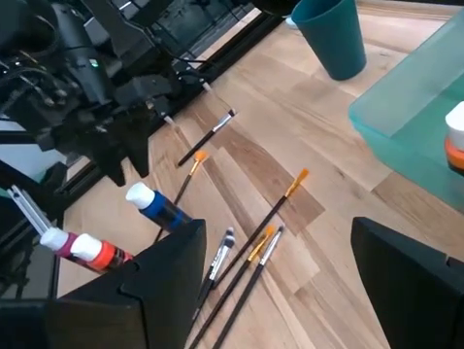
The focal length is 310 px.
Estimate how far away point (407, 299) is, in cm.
7.5
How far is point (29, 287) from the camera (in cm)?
56.7
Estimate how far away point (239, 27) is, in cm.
76.2
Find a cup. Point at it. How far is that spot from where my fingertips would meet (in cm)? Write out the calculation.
Where the fingertips would meet: pixel (284, 227), depth: about 10.9 cm
Cup: pixel (324, 18), depth: about 37.2 cm
Ahead = object depth - fingertip depth = 37.2 - 10.9 = 26.3 cm
Right of the fingertips: about 7.3 cm
Down from the fingertips: about -20.4 cm
Total distance = sqrt(ahead^2 + right^2 + down^2) = sqrt(26.3^2 + 7.3^2 + (-20.4)^2) = 34.1 cm
